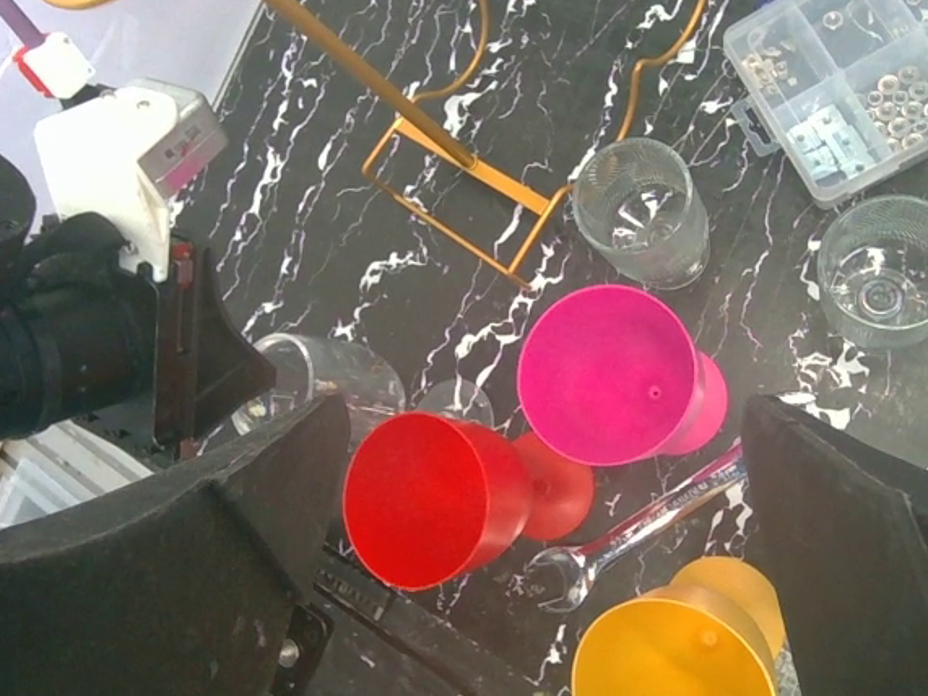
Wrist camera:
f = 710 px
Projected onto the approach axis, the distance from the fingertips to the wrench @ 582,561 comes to 9.7 centimetres.
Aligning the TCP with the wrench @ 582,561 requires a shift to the right.
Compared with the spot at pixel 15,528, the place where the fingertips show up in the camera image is higher.
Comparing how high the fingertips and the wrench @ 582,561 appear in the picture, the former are higher.
